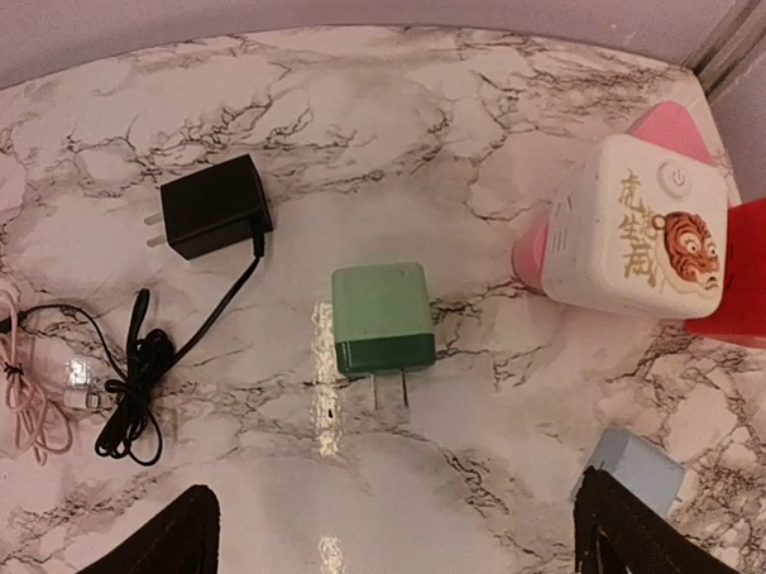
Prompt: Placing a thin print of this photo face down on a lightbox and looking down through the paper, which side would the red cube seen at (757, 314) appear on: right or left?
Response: left

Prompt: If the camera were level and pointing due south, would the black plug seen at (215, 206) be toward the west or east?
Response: east

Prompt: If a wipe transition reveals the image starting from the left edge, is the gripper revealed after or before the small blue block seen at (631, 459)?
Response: before

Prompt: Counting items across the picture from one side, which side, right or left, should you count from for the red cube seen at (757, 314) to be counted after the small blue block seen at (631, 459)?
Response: left

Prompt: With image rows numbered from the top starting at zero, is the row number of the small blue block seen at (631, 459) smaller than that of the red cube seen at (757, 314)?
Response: no

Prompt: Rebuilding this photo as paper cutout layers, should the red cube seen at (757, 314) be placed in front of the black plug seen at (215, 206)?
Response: yes

